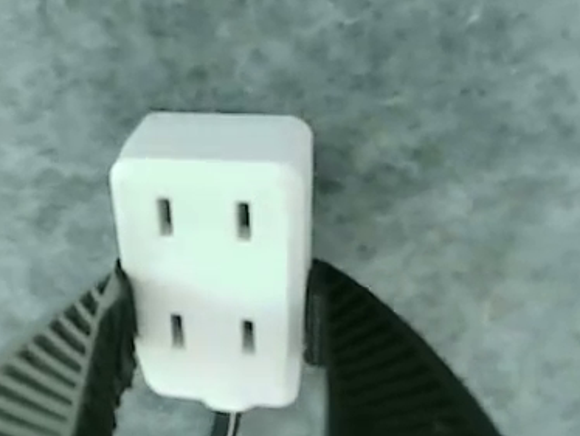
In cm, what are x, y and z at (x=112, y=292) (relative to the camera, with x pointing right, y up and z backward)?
(-2.8, -1.2, -10.9)

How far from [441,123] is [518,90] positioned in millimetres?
14

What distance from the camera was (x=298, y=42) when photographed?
11.4cm

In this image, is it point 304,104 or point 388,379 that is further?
point 304,104

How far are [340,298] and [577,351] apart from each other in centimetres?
6.8

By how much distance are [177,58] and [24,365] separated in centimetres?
5.3

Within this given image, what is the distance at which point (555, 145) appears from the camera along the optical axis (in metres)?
0.128

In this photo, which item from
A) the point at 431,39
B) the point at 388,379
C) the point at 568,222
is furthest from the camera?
the point at 568,222

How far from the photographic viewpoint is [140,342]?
0.389 feet

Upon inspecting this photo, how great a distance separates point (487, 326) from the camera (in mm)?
149

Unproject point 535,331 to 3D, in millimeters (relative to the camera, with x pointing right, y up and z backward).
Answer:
(49, -23, -150)

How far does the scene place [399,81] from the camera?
0.119 metres

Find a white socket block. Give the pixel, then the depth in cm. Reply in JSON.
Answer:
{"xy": [213, 241], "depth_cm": 10.7}

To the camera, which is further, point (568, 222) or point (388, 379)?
point (568, 222)

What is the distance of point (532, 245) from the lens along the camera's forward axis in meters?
0.139

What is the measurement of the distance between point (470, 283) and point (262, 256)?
0.172 ft

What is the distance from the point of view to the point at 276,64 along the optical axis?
115 millimetres

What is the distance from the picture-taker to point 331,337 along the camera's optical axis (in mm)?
103
